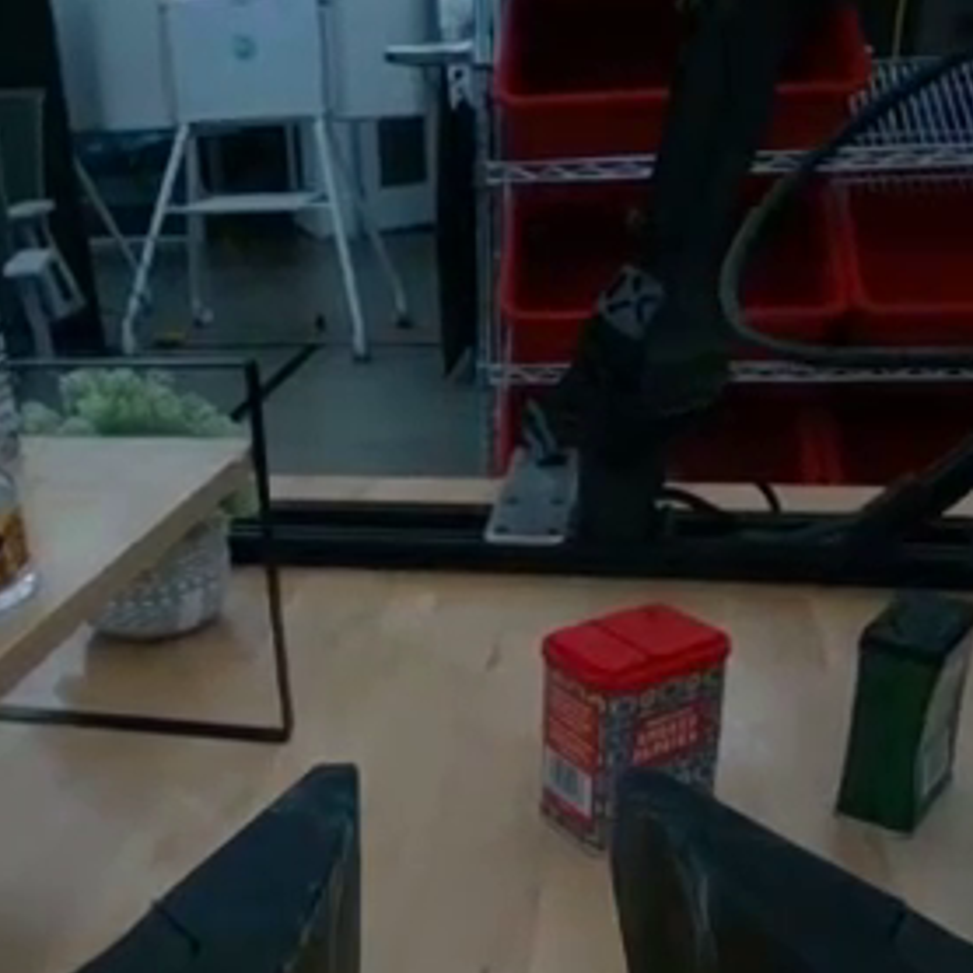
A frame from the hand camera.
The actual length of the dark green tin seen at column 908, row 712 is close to 9 centimeters.
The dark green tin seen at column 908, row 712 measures 4 centimeters across.
